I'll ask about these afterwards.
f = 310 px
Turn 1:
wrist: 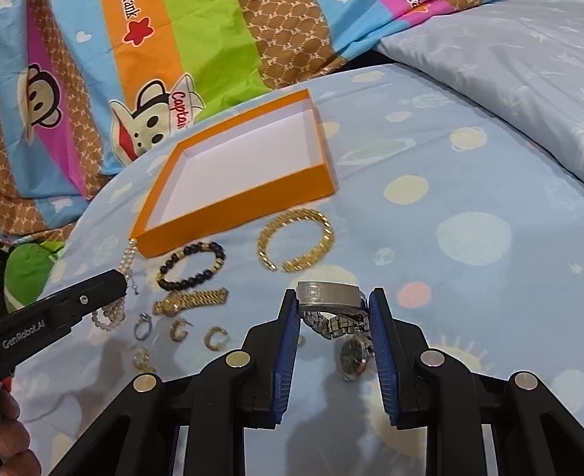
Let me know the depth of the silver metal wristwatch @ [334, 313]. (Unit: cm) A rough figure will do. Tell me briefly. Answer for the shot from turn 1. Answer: Maybe 12 cm.
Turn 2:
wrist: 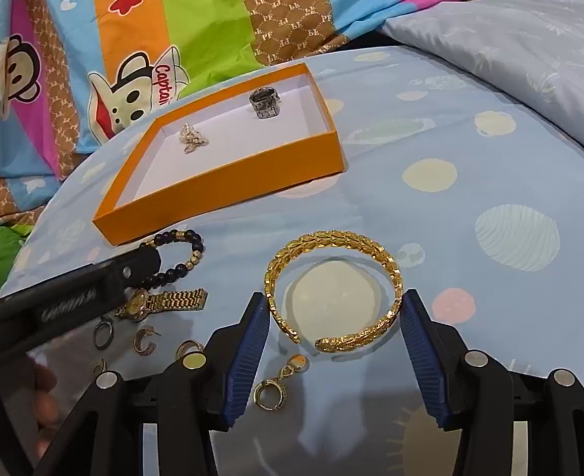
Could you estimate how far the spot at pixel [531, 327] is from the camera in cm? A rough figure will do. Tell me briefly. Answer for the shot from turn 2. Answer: 10 cm, roughly.
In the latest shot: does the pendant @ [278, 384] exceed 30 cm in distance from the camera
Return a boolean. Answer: False
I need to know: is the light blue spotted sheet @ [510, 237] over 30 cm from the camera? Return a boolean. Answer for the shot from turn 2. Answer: False
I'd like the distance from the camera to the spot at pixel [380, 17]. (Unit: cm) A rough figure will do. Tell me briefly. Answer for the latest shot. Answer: About 40 cm from the camera.
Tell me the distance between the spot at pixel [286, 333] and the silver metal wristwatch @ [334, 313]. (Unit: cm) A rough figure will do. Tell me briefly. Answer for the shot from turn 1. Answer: I'd say 3 cm.
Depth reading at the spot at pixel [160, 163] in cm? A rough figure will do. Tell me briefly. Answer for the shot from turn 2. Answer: 32 cm, roughly.
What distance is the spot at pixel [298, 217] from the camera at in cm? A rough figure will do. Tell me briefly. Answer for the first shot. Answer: Approximately 25 cm.
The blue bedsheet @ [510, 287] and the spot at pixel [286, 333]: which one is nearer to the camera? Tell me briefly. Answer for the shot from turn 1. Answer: The spot at pixel [286, 333] is the nearer one.
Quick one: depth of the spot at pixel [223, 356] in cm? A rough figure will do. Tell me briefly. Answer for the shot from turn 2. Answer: I'd estimate 8 cm.
